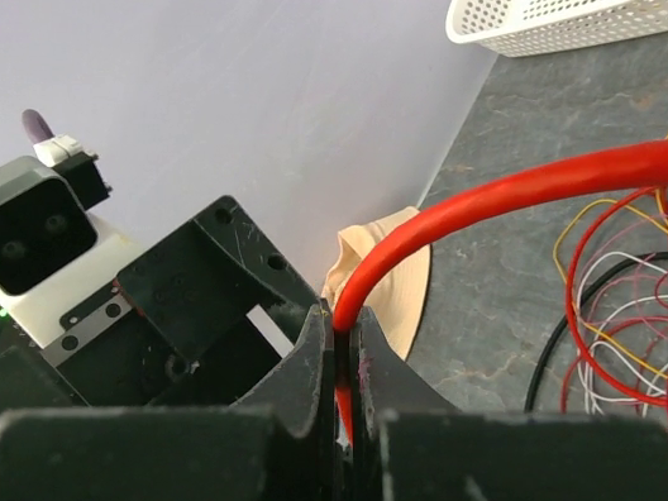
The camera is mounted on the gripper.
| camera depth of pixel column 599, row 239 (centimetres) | 43.3 |
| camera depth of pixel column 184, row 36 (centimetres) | 61.3 |
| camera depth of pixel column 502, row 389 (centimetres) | 47.1 |
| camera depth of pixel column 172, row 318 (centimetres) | 21.2 |
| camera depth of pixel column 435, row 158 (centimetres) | 77.0 |
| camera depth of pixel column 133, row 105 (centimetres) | 62.4 |
